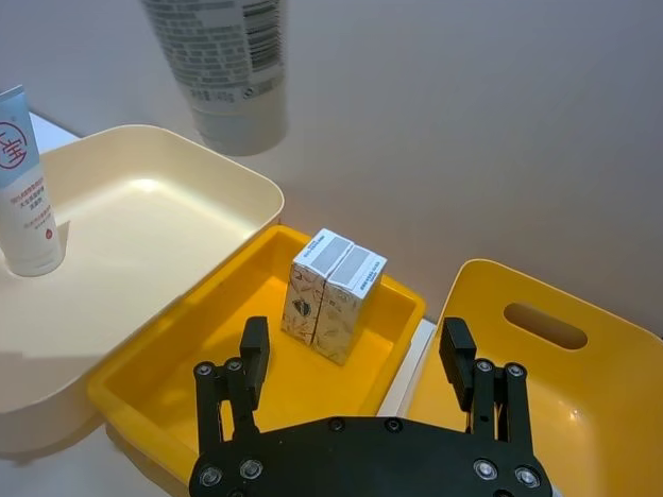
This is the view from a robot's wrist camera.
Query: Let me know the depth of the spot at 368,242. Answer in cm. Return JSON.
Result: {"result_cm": 47.6}
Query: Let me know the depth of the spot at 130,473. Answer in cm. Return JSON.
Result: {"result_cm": 30.8}
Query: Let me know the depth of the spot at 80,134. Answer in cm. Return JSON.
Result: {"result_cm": 61.8}
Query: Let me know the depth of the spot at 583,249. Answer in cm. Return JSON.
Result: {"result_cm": 36.7}
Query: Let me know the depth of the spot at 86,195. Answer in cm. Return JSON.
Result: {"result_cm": 50.8}
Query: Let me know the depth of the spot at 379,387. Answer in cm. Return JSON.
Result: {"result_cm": 32.6}
